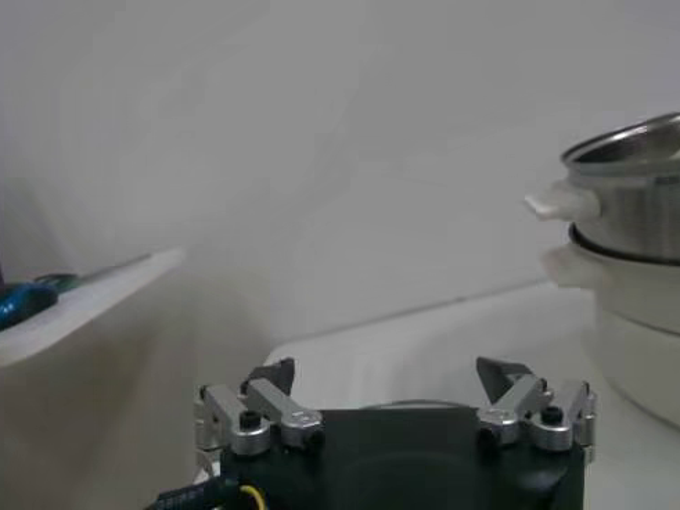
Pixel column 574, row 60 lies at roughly 60.5 centimeters from the camera.
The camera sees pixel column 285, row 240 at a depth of 73.2 centimeters.
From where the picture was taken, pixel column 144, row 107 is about 70.3 centimeters away.
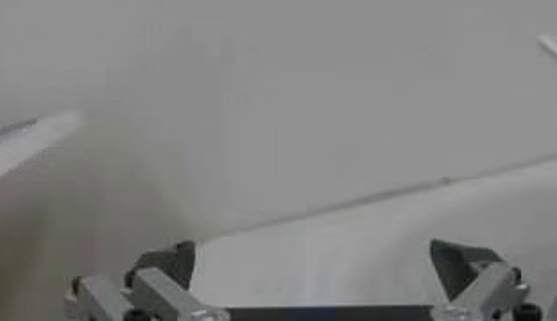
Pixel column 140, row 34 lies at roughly 69.2 centimeters from the camera.
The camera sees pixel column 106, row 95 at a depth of 72.3 centimeters.
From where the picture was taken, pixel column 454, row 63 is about 65.5 centimeters away.
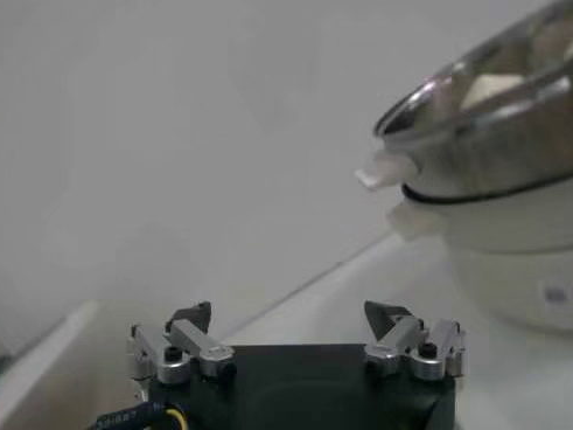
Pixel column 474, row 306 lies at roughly 42.5 centimeters from the camera.
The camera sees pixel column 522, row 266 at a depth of 31.8 centimeters.
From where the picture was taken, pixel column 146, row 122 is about 63.0 centimeters away.
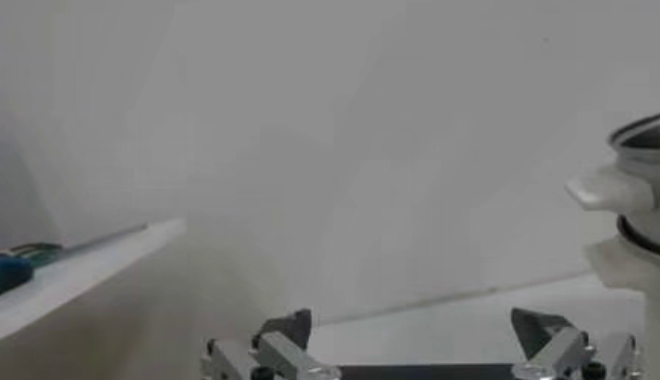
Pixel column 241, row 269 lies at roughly 75.5 centimeters from the camera.
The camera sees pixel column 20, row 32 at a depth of 74.9 centimeters.
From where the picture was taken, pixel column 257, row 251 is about 74.4 centimeters away.
